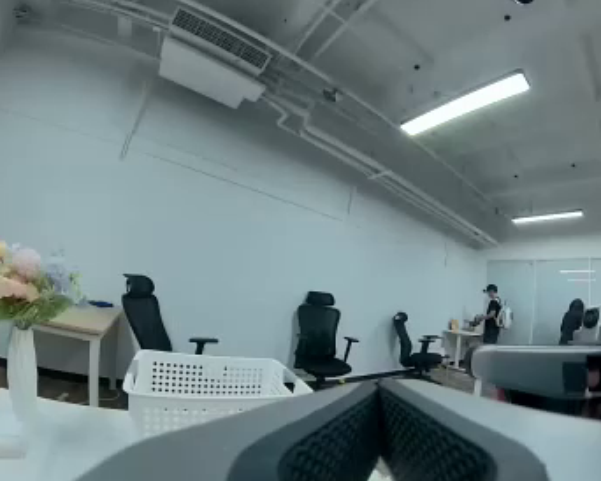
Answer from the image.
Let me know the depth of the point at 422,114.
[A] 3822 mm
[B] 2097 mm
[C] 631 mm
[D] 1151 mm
B
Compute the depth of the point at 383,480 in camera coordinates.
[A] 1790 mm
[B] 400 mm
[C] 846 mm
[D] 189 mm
B
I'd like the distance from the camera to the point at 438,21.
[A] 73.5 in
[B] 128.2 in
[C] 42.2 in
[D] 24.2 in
A
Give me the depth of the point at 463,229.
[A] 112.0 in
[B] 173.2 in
B
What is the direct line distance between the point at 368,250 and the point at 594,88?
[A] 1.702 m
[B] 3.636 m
B
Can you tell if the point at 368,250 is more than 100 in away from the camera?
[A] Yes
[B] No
A
